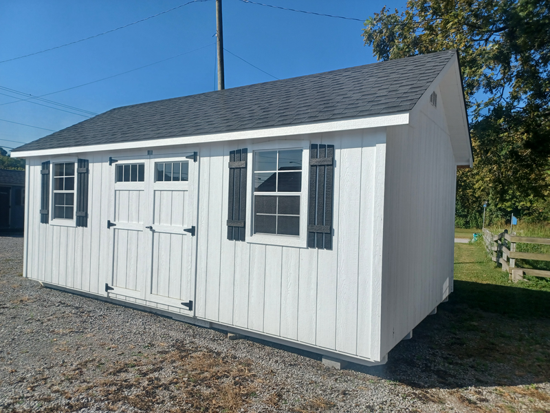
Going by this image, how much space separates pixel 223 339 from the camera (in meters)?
5.02

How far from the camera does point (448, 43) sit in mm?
10484

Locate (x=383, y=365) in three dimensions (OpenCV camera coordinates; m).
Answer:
(1.21, 1.76, 4.36)

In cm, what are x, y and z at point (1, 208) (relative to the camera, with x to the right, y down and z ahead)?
(-1442, 13, 2072)

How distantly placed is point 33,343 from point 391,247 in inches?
170

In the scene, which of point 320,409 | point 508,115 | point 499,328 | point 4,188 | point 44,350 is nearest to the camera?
point 320,409

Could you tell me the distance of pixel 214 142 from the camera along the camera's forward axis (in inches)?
202

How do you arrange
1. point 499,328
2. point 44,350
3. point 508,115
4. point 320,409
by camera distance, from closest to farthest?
point 320,409 < point 44,350 < point 499,328 < point 508,115

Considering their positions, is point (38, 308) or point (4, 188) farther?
point (4, 188)

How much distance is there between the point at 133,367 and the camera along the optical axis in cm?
405

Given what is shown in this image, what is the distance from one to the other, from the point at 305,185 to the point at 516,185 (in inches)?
390

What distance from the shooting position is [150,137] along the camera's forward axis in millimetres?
5676

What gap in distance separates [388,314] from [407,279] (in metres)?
0.80

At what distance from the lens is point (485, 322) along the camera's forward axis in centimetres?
607

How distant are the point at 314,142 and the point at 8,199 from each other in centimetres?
2212

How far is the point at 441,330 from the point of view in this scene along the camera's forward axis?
223 inches

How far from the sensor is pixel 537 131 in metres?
9.73

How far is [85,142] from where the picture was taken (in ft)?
21.7

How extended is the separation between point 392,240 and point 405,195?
703mm

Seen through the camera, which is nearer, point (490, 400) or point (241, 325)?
point (490, 400)

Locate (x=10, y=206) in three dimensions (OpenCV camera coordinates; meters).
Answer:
(-14.13, 0.02, 21.03)

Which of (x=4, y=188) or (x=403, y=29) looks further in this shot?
(x=4, y=188)

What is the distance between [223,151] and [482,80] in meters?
8.98
